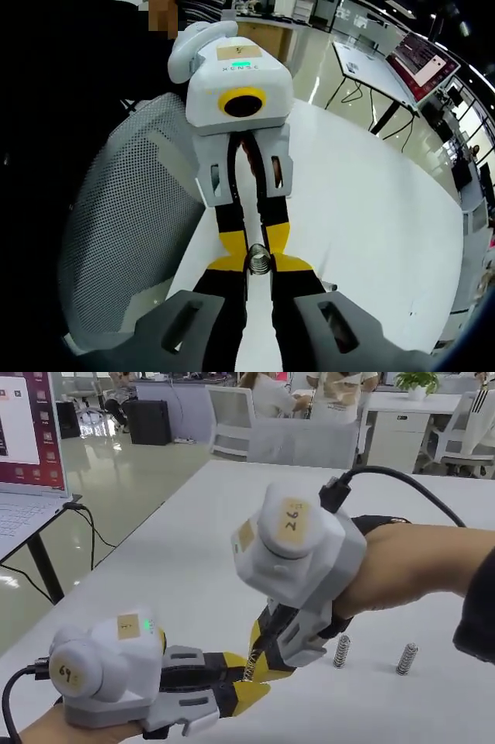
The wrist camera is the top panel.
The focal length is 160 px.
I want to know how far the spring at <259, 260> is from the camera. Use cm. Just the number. 11.4
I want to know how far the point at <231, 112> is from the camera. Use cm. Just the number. 8.8
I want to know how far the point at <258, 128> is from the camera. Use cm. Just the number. 12.4
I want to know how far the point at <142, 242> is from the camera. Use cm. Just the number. 18.4
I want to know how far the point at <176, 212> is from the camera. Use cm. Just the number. 24.2
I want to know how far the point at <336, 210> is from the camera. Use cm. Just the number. 27.9
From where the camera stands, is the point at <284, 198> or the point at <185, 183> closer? point at <284, 198>
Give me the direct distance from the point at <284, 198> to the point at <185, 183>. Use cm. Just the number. 17.6
